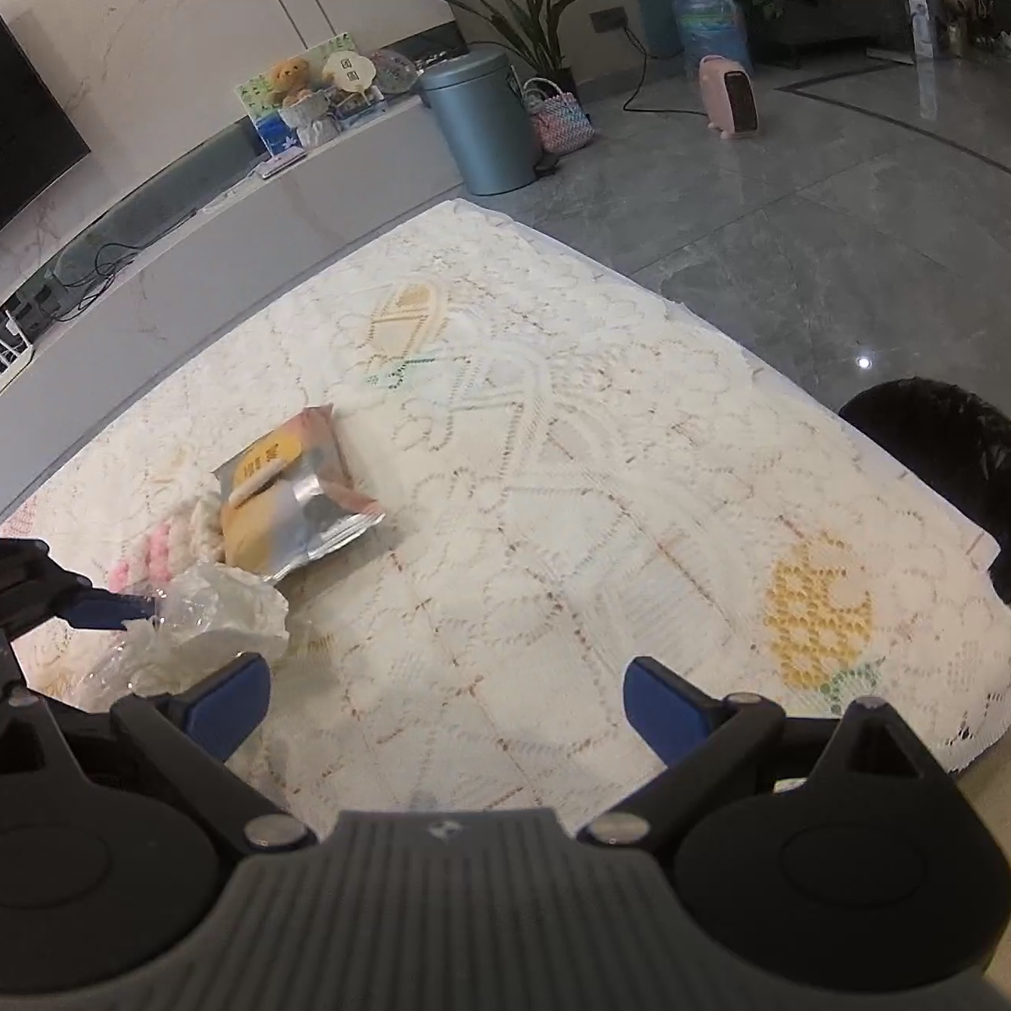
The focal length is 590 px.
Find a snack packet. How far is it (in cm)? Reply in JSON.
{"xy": [291, 509], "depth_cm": 28.3}
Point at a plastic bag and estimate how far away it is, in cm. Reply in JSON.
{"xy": [217, 615], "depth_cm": 21.8}
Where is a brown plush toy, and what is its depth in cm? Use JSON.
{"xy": [291, 76], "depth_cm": 126.9}
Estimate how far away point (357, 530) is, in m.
0.281
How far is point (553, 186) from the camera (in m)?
1.355
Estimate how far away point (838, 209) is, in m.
0.928
